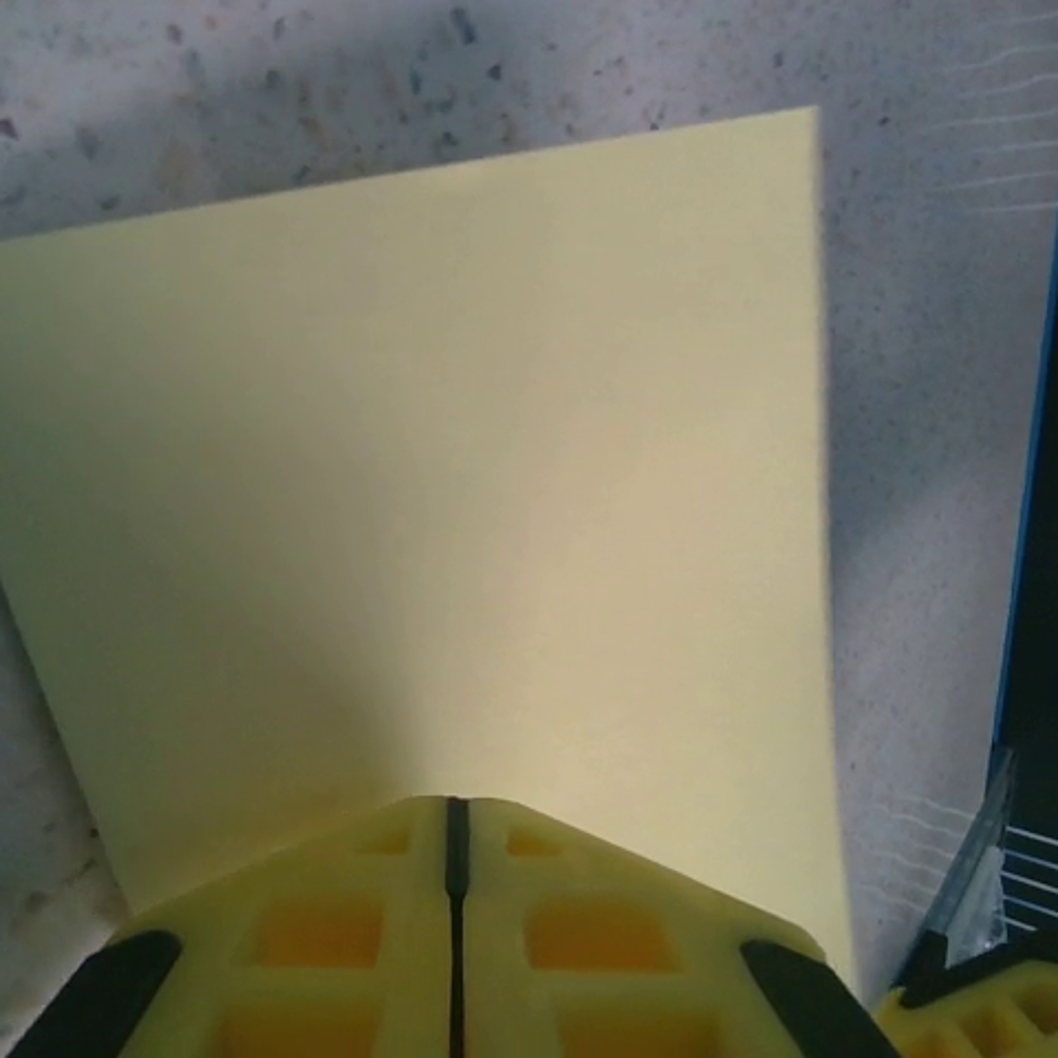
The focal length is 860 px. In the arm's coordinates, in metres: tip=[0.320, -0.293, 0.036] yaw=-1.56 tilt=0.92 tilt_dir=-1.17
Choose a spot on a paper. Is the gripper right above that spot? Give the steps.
Paper: pixel (395, 486)
Where the gripper would land: (339, 789)
Offset right in the image: about 0.007 m
Offset up in the image: about 0.037 m
Image right, in the arm's axes = (cos(yaw), sin(yaw)) = (cos(-1.56), sin(-1.56)) = (0.011, -1.000)
Image up, in the arm's axes = (-sin(yaw), cos(yaw)) = (1.000, 0.011)
Move = offset right * image right + offset up * image up = 0.007 * (0.011, -1.000) + 0.037 * (1.000, 0.011) = (0.037, -0.007) m
Target = tip + move = (0.320, -0.293) + (0.037, -0.007) = (0.357, -0.300) m
Distance to move = sqrt(0.037^2 + (-0.007)^2) = 0.038 m
Lined up (within 0.02 m)? 0.038 >= 0.02, so no
